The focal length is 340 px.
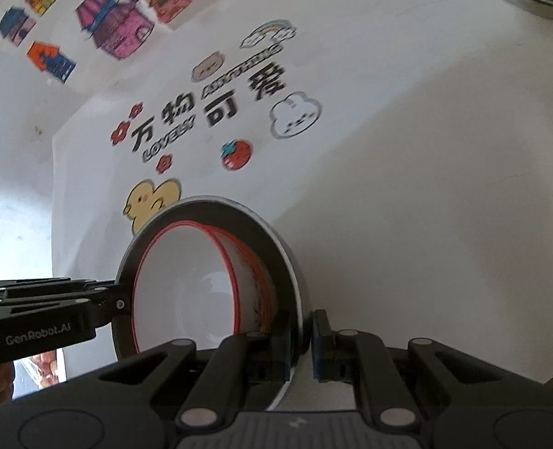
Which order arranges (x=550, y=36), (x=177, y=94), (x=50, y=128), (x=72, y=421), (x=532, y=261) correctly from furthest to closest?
(x=50, y=128), (x=177, y=94), (x=550, y=36), (x=532, y=261), (x=72, y=421)

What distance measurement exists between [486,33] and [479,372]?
0.26m

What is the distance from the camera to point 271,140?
0.25 metres

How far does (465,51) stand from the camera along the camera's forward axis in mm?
204

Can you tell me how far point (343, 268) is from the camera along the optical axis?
200 mm

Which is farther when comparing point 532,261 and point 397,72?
point 397,72

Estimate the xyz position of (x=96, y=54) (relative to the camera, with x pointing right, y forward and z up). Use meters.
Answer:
(-0.250, 0.372, 0.234)

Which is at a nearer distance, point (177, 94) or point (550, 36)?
point (550, 36)

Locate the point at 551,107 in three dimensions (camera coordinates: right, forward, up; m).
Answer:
(0.186, 0.164, 0.084)

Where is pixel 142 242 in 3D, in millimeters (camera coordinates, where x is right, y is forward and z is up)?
(-74, 175, -10)

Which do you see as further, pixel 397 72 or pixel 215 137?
pixel 215 137

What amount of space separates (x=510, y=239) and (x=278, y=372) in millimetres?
152

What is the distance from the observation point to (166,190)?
0.29m

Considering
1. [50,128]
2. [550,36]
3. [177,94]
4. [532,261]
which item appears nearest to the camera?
[532,261]

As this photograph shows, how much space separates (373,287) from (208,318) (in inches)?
3.75

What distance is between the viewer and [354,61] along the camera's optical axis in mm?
244

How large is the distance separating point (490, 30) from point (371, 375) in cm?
27.6

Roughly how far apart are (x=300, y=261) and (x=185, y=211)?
8.3 centimetres

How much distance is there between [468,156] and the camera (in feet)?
0.60

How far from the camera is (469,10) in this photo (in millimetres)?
212

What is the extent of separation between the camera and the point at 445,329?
163 millimetres

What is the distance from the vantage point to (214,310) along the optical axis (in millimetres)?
156

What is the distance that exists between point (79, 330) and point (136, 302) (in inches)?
1.49
